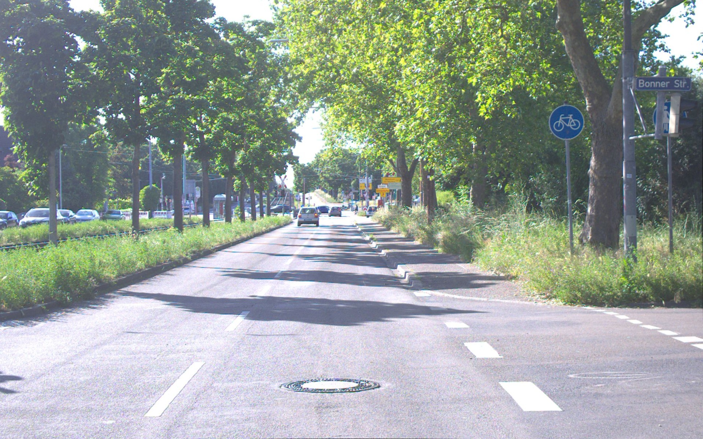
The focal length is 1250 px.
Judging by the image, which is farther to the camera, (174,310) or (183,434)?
(174,310)

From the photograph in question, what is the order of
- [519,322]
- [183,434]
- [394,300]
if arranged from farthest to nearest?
[394,300], [519,322], [183,434]

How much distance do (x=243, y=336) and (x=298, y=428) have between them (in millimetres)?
5977

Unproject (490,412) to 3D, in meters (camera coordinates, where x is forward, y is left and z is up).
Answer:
(8.82, -0.99, -1.38)

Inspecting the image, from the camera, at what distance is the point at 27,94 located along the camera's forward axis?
2254 cm

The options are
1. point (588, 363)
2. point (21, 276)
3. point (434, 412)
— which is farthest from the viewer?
point (21, 276)

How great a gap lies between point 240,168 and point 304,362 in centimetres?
5235

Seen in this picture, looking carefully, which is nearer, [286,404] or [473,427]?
[473,427]

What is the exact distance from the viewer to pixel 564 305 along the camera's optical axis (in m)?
18.6

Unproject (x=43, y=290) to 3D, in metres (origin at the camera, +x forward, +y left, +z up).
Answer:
(17.23, 4.19, -1.03)

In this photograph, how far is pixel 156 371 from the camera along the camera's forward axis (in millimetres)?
11106

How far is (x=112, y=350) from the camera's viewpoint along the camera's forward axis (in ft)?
41.8

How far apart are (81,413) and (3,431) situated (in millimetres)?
789

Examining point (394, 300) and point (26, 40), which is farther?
point (26, 40)

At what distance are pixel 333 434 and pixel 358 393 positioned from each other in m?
1.75

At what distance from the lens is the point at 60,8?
2429cm

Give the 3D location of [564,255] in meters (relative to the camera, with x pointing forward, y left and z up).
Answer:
(21.00, -3.60, -0.67)

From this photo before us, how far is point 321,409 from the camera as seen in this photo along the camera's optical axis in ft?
29.4

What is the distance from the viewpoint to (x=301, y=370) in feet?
36.3

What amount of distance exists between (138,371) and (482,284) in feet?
41.8

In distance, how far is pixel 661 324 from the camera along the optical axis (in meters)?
14.7

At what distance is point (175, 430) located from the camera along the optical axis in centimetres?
824

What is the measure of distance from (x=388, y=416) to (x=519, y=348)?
167 inches
